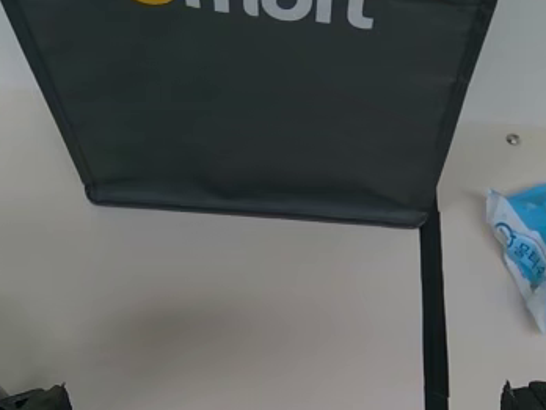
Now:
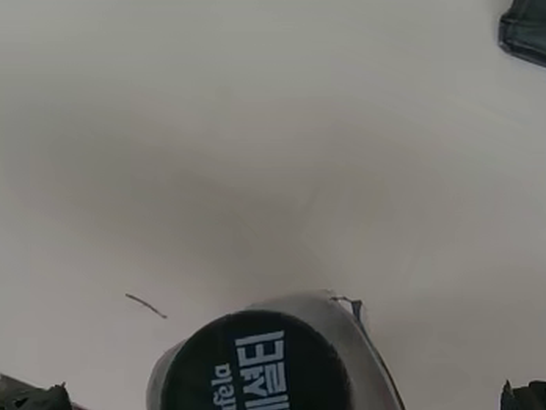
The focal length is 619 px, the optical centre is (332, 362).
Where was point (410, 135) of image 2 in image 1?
[45, 262]
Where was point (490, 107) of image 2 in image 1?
[93, 235]
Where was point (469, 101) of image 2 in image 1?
[80, 235]
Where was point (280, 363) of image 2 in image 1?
out of view
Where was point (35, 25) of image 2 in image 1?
out of view
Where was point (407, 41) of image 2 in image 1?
[36, 212]
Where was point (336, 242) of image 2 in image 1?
[6, 332]
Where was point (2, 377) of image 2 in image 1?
out of view
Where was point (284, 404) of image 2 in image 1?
out of view
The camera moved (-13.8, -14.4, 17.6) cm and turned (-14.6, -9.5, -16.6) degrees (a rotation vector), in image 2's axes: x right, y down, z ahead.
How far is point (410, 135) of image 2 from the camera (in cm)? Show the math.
Same point in image 1: (45, 262)
Lens distortion: small
Corrected for the turn = (45, 262) rotated by (14.6, 9.5, 16.6) degrees = (205, 34)
Parallax in x = 205 − 410 = -205 px
Pixels from centre = 205 − 332 = -127 px
Depth = (focal length × move right − pixels from centre × move ahead) / parallax = (619 × (-13.8) − (-127) × 17.6) / (-205) = (-8542.2 − (-2235.2)) / (-205) = -6307 / (-205) = 30.8 cm
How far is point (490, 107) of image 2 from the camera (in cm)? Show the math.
Same point in image 1: (93, 235)
Lens distortion: small
Corrected for the turn = (93, 235) rotated by (14.6, 9.5, 16.6) degrees = (257, 15)
Parallax in x = 257 − 490 = -233 px
Pixels from centre = 257 − 332 = -75 px
Depth = (focal length × move right − pixels from centre × move ahead) / parallax = (619 × (-13.8) − (-75) × 17.6) / (-233) = (-8542.2 − (-1320)) / (-233) = -7222.2 / (-233) = 31.0 cm
